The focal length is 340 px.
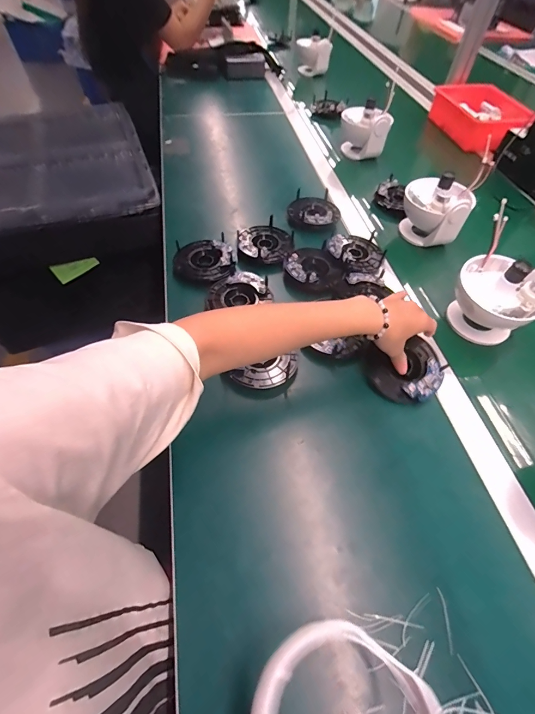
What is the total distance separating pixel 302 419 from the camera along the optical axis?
0.44 m

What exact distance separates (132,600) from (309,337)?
0.28 meters

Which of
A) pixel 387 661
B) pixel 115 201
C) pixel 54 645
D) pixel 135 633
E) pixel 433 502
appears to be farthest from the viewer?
pixel 115 201

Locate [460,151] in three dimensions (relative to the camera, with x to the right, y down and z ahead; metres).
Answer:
(0.558, -0.595, 0.982)

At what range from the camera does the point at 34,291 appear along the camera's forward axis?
0.90m

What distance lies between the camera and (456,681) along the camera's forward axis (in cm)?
28.7

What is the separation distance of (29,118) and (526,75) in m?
1.99

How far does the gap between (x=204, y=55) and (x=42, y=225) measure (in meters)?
0.87

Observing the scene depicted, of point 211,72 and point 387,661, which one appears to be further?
point 211,72

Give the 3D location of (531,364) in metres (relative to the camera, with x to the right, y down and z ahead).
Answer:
(0.620, 0.017, 0.796)

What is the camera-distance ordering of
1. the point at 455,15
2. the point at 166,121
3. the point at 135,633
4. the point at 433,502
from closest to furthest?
1. the point at 135,633
2. the point at 433,502
3. the point at 166,121
4. the point at 455,15

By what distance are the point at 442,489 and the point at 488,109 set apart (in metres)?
1.10

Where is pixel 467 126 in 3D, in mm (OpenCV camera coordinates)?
(554, -637, 938)

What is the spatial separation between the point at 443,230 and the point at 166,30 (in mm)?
1360

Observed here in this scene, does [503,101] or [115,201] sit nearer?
[115,201]

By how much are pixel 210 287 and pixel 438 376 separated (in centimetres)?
35.6

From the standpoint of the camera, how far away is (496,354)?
0.85 meters

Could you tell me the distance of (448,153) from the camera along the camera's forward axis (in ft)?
3.32

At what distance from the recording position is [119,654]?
247 millimetres

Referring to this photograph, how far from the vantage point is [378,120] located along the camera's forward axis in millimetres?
772

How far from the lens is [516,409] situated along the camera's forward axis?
0.81m

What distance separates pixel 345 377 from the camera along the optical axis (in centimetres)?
45.9

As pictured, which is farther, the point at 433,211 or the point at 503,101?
the point at 503,101
